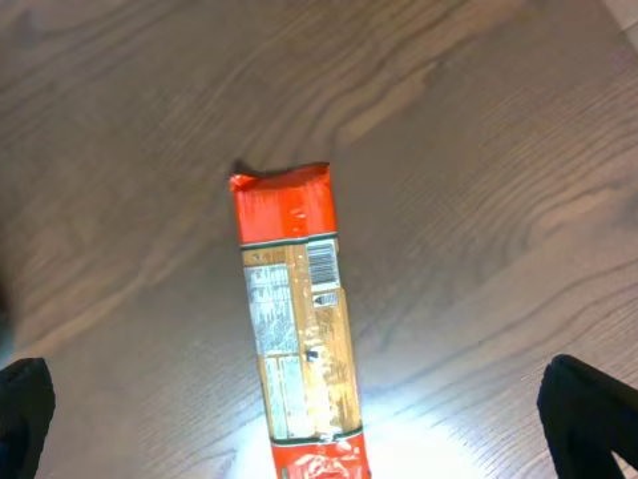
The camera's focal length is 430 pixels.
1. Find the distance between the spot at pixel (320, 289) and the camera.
About 15.2 inches
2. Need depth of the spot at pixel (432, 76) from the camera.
About 16.0 inches
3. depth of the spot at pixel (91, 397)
About 16.6 inches
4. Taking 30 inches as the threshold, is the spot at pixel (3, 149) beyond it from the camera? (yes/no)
No
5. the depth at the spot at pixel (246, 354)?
About 16.5 inches
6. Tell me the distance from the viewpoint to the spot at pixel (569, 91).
About 16.0 inches
